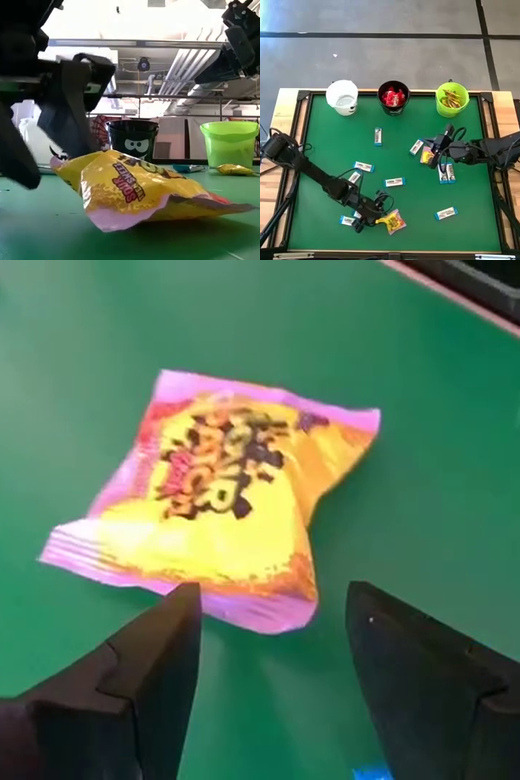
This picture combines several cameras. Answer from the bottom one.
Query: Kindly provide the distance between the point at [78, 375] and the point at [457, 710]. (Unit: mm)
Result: 168 mm
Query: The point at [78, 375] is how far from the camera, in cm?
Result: 17.6 cm
